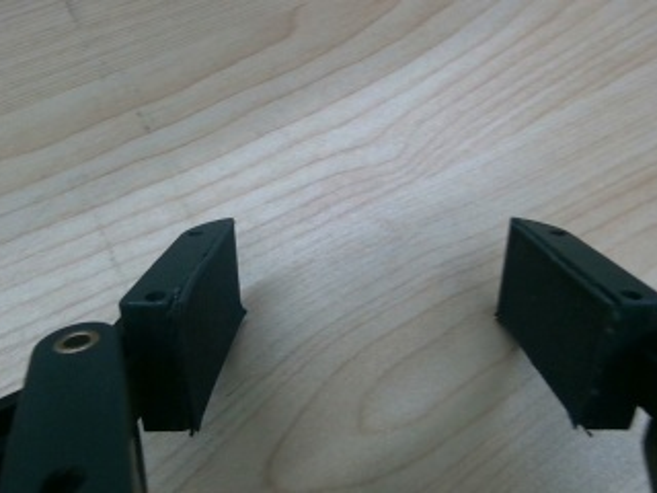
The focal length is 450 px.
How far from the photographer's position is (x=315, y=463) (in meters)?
0.09

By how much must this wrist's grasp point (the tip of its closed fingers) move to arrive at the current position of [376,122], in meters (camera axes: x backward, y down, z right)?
(-0.021, -0.039, 0.002)

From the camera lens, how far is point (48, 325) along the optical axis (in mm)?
104

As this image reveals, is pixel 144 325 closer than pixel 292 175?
Yes

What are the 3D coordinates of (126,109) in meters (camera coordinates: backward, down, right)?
(-0.137, -0.042, -0.062)

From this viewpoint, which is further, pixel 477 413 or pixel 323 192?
pixel 323 192

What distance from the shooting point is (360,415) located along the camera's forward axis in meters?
0.09

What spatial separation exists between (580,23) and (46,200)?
0.18 metres

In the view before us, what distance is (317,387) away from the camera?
97mm

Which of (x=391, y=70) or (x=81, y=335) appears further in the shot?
(x=391, y=70)

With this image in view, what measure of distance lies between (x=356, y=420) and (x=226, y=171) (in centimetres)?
7.4

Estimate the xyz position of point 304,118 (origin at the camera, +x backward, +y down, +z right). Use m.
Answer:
(-0.134, -0.038, -0.007)

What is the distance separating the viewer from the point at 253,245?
11.4cm

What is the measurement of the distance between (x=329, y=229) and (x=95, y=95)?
0.09 m

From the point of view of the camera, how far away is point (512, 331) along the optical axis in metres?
0.10

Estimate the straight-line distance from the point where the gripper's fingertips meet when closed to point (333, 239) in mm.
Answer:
12

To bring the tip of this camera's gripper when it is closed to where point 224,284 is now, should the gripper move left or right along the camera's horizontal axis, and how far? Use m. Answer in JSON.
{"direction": "left", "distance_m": 0.032}

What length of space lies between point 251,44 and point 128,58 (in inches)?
1.60

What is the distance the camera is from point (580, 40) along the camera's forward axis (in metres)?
0.15

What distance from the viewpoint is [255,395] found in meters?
0.10

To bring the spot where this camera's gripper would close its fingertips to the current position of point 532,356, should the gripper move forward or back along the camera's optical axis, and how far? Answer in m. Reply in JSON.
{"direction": "back", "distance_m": 0.031}

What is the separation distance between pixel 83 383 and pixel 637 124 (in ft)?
0.51

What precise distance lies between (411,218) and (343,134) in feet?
0.11

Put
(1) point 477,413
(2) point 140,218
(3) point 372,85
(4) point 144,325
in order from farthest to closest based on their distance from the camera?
(3) point 372,85 > (2) point 140,218 > (1) point 477,413 > (4) point 144,325

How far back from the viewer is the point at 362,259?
0.365ft

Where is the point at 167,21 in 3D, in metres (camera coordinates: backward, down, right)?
(-0.157, -0.079, -0.057)

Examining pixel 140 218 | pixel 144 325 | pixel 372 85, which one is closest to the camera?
pixel 144 325
